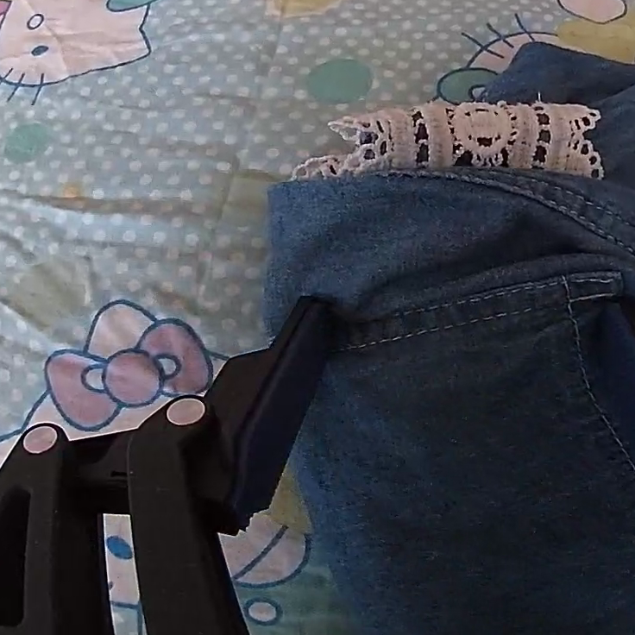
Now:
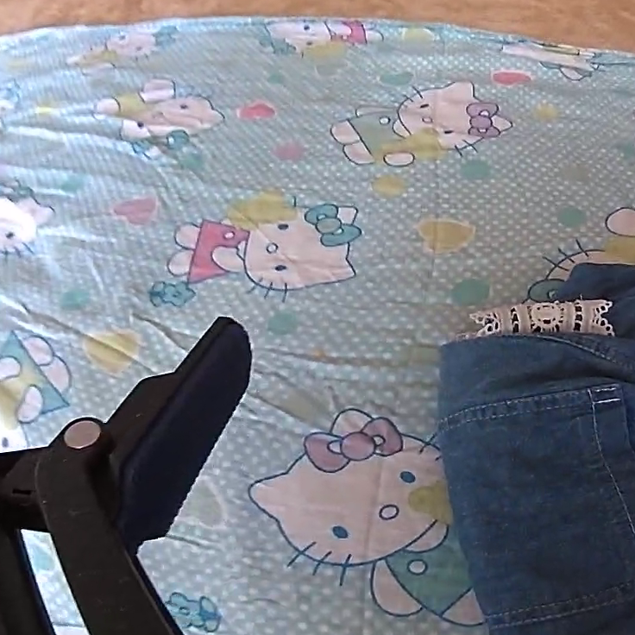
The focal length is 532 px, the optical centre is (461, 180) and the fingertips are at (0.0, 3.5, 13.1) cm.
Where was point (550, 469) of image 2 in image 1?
[505, 434]
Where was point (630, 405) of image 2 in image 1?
out of view
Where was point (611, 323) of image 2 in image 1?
[597, 151]
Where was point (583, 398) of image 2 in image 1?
[553, 293]
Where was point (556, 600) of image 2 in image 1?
out of view
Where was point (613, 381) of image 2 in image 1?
[609, 267]
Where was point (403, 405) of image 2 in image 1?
[212, 294]
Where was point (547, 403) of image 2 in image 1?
[484, 309]
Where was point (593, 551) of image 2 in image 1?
[608, 589]
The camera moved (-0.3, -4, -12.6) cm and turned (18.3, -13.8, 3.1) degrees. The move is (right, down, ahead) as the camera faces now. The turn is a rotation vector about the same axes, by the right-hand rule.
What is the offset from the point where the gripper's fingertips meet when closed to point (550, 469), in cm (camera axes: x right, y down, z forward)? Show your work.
Match in image 1: (505, 434)
Lens distortion: too large to triangulate
Depth by eye ~ 20.6 cm
Right of the camera ~ 3.9 cm
Down from the camera ~ 12.7 cm
Offset = (right, down, depth) - fingertips = (3.9, 12.7, 20.6) - (0.0, 3.5, 13.1) = (3.9, 9.2, 7.5) cm
Between the fingers? no
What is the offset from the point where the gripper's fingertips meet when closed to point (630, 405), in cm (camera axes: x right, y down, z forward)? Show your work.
Match in image 1: out of view, so can't triangulate
Depth by eye ~ 22.4 cm
Right of the camera ~ 7.9 cm
Down from the camera ~ 10.5 cm
Offset = (right, down, depth) - fingertips = (7.9, 10.5, 22.4) - (0.0, 3.5, 13.1) = (7.9, 7.0, 9.3) cm
Between the fingers? no
